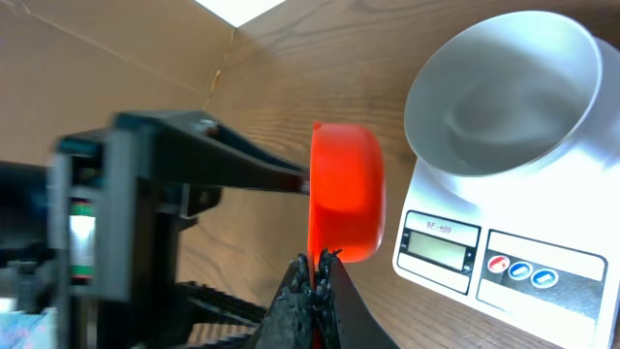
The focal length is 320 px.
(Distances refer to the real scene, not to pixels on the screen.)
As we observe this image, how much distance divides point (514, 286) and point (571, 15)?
22.8cm

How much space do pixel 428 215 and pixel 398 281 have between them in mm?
75

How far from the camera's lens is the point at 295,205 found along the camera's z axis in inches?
18.05

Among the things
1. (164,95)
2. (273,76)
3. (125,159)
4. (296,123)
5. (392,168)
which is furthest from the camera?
(164,95)

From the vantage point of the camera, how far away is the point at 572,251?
0.201 meters

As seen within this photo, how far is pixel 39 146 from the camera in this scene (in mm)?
681

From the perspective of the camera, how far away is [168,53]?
812 mm

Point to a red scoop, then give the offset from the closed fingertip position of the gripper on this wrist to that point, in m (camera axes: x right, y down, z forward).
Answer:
(345, 202), offset (0.014, -0.024, 0.019)

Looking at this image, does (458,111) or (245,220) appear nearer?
(458,111)

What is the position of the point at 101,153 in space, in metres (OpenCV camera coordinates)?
(-0.066, -0.006, 0.100)

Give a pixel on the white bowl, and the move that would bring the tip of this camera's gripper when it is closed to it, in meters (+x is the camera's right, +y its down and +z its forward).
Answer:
(499, 97), offset (0.152, -0.094, 0.151)

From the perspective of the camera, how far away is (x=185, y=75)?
846 millimetres

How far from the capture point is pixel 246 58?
30.45 inches

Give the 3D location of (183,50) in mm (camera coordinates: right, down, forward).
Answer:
(-329, -325, 834)

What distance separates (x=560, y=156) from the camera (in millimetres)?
194

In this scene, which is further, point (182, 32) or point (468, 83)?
point (182, 32)

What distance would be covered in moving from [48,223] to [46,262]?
1.4 cm

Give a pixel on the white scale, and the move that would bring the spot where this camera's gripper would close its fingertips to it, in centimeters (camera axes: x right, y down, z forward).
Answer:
(504, 264), offset (14.5, 3.2, 13.4)

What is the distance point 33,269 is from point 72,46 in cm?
78.7

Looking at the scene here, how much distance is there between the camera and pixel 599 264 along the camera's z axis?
190mm
